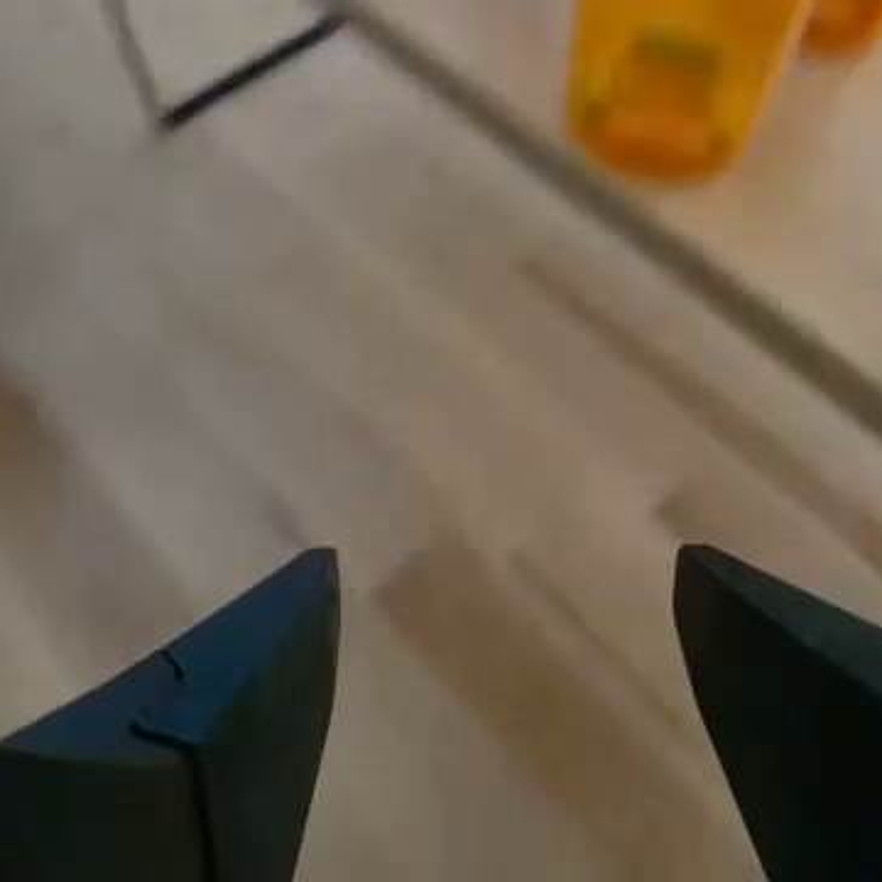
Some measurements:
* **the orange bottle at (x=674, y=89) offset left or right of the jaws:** 3.3 centimetres to the right
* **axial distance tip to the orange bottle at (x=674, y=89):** 7.0 centimetres
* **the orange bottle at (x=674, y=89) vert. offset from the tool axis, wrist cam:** 6.6 centimetres up
